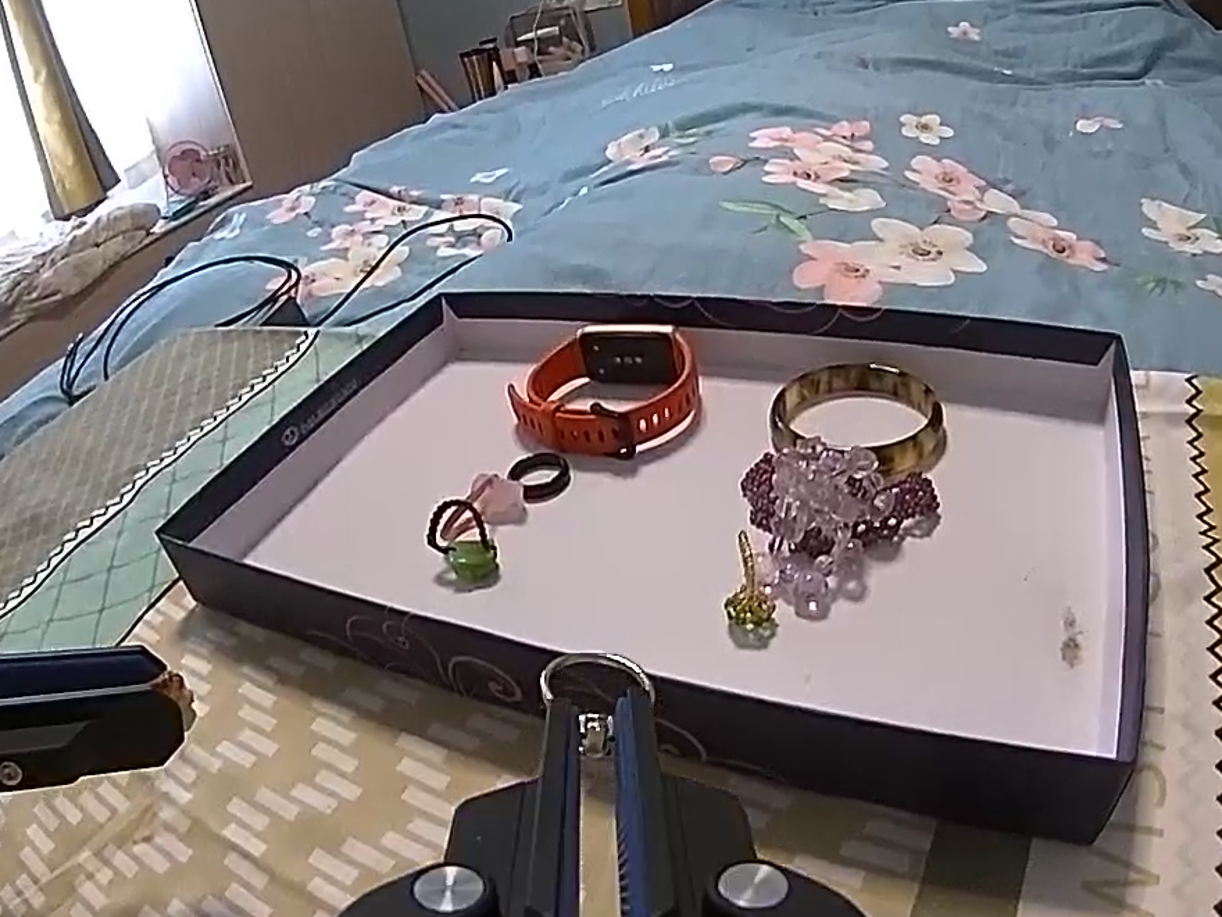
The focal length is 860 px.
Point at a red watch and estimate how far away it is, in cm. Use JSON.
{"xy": [611, 352], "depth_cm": 34.0}
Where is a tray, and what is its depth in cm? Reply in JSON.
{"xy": [950, 696], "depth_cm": 19.9}
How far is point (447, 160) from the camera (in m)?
1.176
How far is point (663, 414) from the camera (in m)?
0.305
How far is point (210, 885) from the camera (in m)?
0.195
